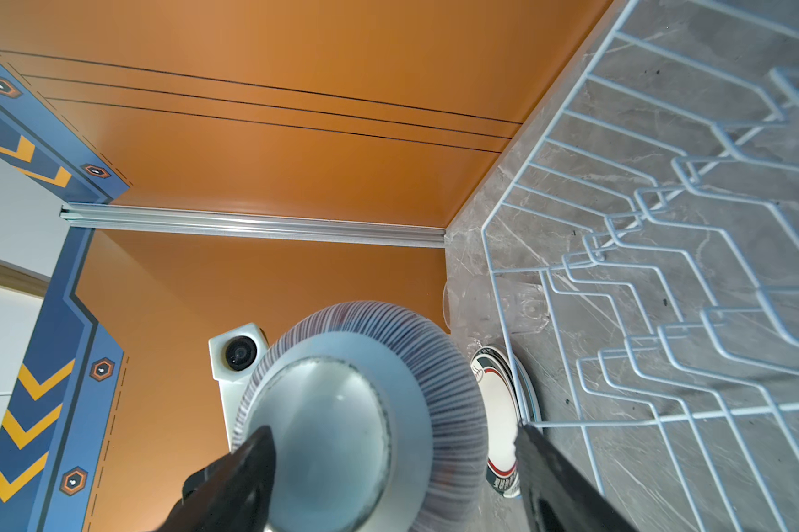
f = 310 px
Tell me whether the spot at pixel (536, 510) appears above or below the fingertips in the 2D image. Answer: below
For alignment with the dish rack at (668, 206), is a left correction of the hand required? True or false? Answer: false
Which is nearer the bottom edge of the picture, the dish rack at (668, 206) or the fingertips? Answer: the fingertips
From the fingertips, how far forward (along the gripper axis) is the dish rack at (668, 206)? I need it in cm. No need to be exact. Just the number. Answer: 19
